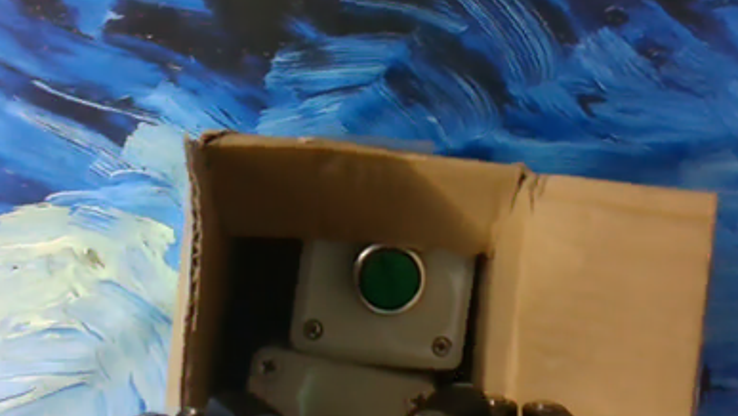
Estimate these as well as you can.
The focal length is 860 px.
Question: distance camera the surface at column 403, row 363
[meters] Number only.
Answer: 0.347

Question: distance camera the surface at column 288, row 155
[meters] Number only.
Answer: 0.300

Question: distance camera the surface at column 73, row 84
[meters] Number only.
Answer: 0.415

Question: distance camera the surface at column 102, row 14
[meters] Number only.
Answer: 0.413

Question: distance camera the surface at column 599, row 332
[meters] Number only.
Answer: 0.278

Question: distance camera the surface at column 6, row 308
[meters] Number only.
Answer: 0.422

